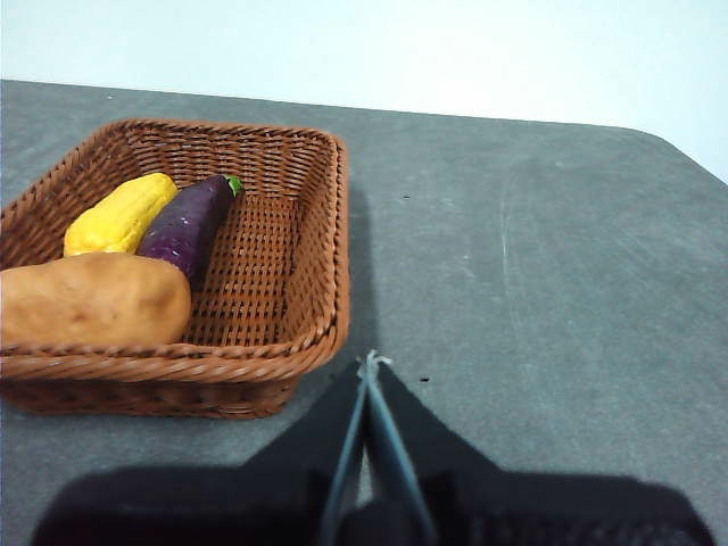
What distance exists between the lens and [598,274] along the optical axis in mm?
399

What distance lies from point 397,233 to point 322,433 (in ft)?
1.128

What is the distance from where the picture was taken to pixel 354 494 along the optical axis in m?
0.103

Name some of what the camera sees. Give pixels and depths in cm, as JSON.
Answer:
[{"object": "brown potato", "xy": [92, 300], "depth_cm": 22.0}, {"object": "purple eggplant", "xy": [191, 225], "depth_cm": 30.7}, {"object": "yellow corn", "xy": [120, 212], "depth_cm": 30.8}]

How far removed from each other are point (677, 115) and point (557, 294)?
19.75 inches

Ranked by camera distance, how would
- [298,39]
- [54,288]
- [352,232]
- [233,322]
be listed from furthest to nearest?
1. [298,39]
2. [352,232]
3. [233,322]
4. [54,288]

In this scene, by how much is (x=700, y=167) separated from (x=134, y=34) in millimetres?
719

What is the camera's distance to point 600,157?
62.3 cm

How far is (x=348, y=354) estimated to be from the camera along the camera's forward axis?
0.993ft

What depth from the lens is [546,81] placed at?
0.688 meters

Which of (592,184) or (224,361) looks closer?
(224,361)

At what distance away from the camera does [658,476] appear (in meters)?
0.251

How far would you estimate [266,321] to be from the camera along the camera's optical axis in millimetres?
311

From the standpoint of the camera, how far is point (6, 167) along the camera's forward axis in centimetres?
45.9

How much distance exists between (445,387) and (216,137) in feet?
0.894

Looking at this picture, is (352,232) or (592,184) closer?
(352,232)

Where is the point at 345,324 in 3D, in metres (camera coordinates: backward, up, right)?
(-0.233, -0.024, -0.013)

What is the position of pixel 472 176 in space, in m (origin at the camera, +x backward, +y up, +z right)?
(-0.540, 0.100, 0.105)
